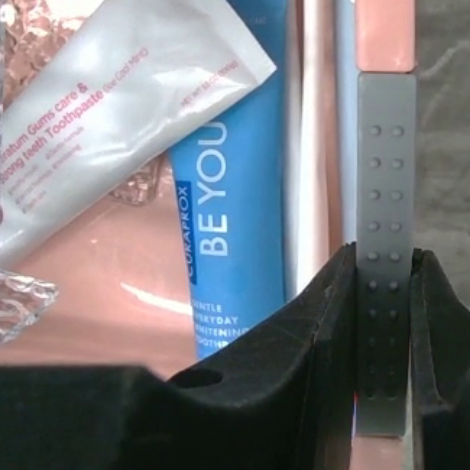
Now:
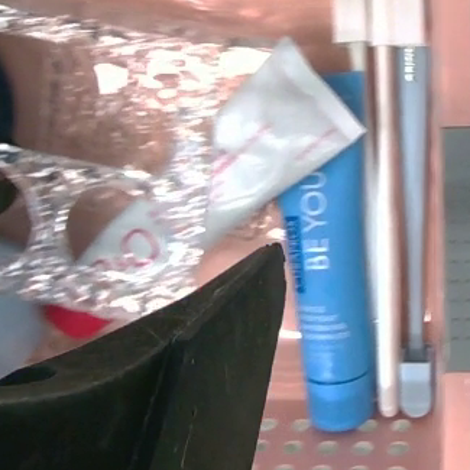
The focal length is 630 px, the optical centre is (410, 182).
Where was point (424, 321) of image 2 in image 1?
hidden
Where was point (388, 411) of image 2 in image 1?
hidden
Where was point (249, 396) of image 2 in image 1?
on the gripper
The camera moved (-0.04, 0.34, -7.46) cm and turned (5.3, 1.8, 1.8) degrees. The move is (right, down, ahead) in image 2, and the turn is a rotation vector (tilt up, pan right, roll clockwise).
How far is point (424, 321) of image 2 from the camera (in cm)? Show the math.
Same point in image 1: hidden, so can't triangulate
Estimated depth ≈ 28.7 cm
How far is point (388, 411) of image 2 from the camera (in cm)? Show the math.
Same point in image 1: hidden, so can't triangulate
Estimated depth ≈ 27.4 cm
